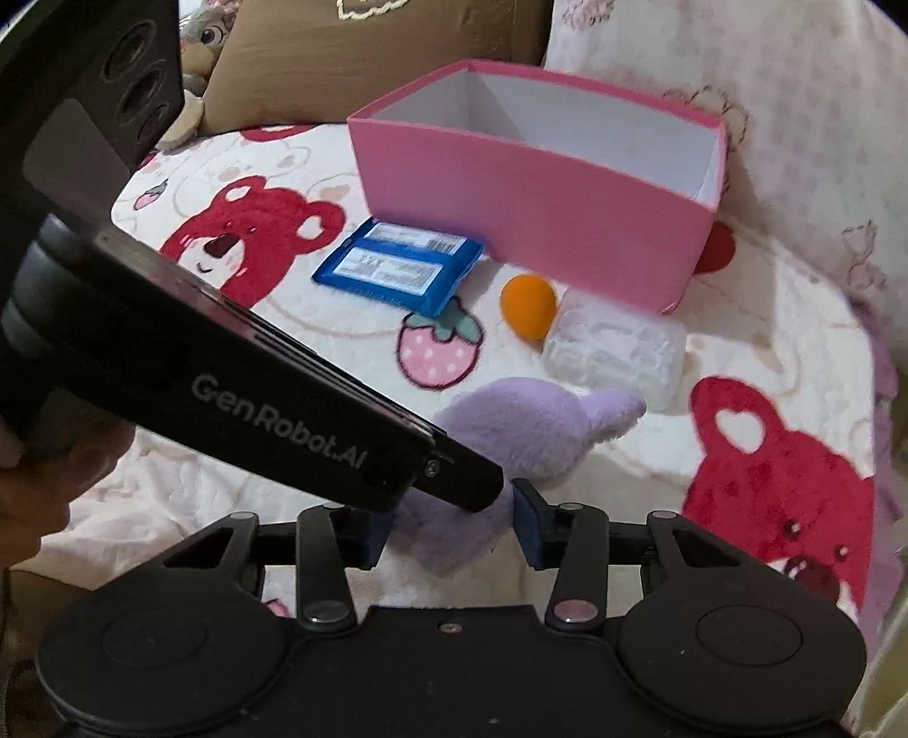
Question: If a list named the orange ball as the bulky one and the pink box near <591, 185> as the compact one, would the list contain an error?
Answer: Yes

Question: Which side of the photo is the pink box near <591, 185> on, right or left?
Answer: Right

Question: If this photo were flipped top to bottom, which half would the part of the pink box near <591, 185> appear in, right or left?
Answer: Right

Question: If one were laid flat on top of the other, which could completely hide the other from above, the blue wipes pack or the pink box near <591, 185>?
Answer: The pink box

